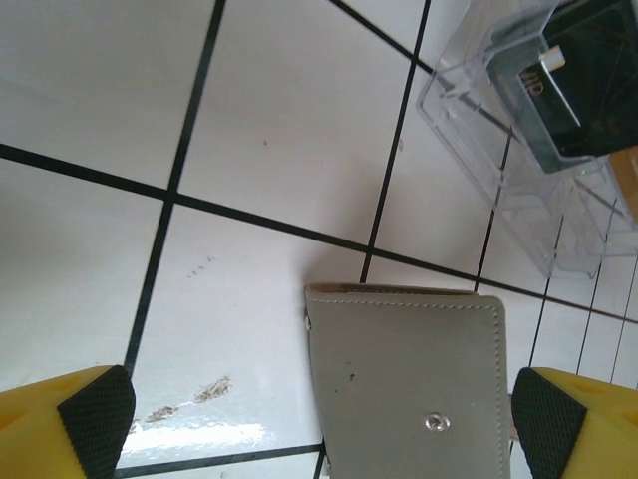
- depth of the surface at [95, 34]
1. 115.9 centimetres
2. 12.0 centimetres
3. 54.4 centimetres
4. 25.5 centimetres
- 2
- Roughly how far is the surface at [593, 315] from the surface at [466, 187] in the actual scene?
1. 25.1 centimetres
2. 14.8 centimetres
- 1
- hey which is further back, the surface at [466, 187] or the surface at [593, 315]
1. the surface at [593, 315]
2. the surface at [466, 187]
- 1
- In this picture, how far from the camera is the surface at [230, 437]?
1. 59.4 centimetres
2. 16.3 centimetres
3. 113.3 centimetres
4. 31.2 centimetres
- 2
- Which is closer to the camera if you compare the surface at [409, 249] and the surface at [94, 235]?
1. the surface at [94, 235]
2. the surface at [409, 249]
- 1
